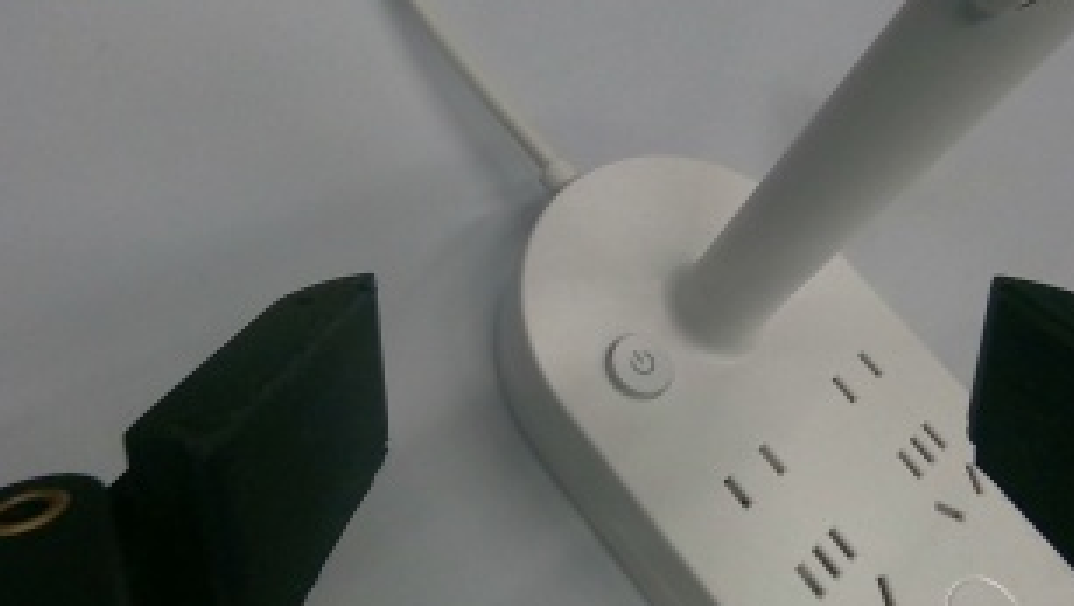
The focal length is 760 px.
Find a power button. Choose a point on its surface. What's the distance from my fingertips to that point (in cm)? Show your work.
Where the fingertips would meet: at (673, 317), depth ≈ 11.4 cm
Power button: at (641, 366), depth ≈ 17.6 cm
Forward = object depth − fingertip depth = 17.6 − 11.4 = 6.2 cm
Right of the fingertips ≈ -0.2 cm
Down from the fingertips ≈ 1.5 cm
Distance = √(forward² + right² + down²) = √(6.2² + (-0.2)² + 1.5²) = 6.4 cm
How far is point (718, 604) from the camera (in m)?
0.157
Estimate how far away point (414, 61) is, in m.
0.241
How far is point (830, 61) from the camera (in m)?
0.314
